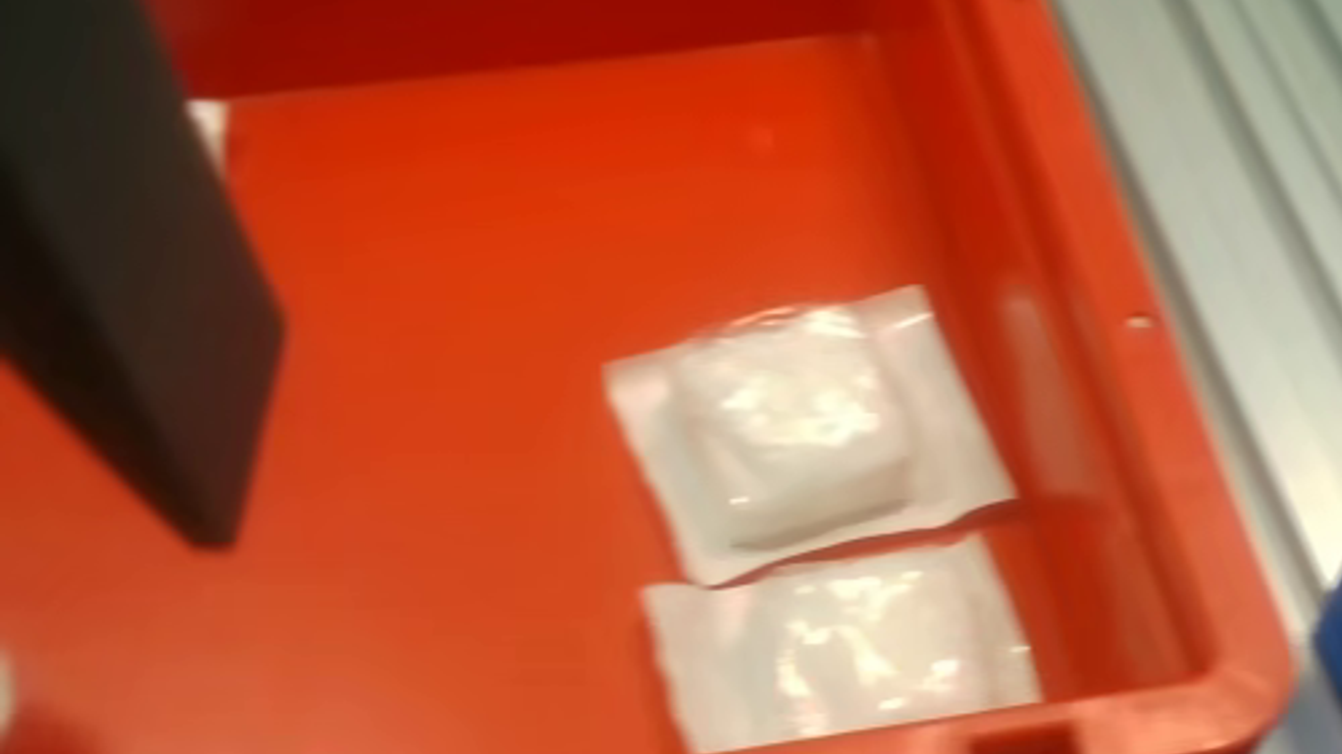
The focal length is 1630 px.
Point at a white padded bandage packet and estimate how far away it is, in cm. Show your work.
Position in the image: (903, 637)
Endpoints: (664, 672), (1016, 617)
Size in the image = √((1016 − 664)² + (672 − 617)²) = 356 px
Actual size ≈ 8.4 cm
Depth = focal length × actual size / size in the image = 1630 × 8.4 / 356 = 38.5 cm
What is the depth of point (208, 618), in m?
0.385
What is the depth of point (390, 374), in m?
0.424
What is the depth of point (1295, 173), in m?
0.483
